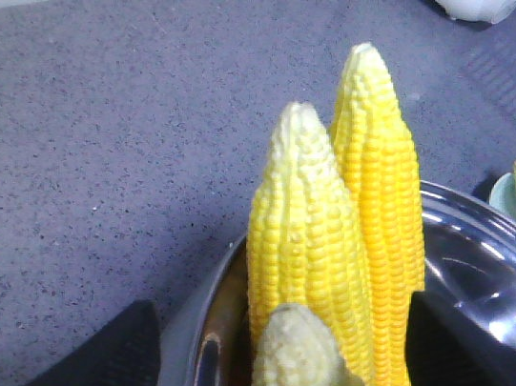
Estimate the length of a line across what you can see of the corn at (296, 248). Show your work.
True size ≈ 4.1 cm
Edges: (247, 251), (363, 246)
Apparent size = sqrt((363 - 247)^2 + (251 - 246)^2) = 116 px
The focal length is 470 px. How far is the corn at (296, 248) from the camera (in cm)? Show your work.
Distance from the camera = focal length * true size / apparent size = 470 * 4.1 / 116 = 16.6 cm
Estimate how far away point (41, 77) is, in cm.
35.1
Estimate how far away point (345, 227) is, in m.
0.158
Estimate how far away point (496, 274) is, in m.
0.268
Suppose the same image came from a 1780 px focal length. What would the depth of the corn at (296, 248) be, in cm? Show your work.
Distance from the camera = focal length * true size / apparent size = 1780 * 4.1 / 116 = 62.9 cm
